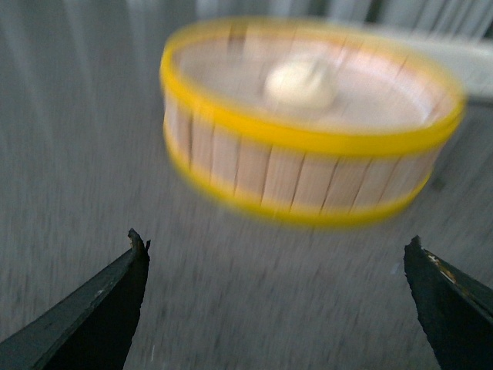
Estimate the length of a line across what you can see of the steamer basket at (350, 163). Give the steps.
Actual size: about 17.1 cm
Opposite edges: (163, 89), (439, 152)
Apparent size = sqrt((439 - 163)^2 + (152 - 89)^2) = 283 px
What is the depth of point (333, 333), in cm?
14.2
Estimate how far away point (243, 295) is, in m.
0.15
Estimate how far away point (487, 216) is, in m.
0.22
